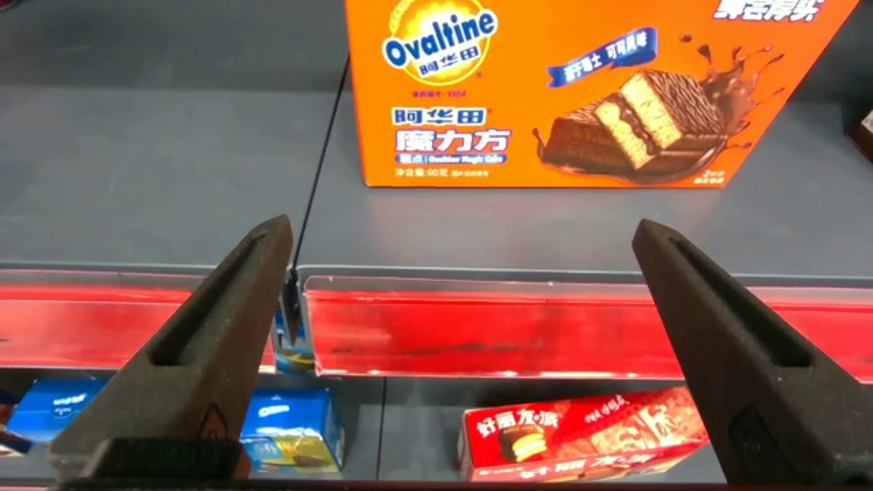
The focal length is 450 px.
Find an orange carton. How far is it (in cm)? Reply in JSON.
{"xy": [547, 93], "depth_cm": 18.5}
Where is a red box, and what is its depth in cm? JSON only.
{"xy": [610, 437], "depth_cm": 44.4}
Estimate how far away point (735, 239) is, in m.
0.21
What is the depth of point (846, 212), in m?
0.22
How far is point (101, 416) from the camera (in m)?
0.07
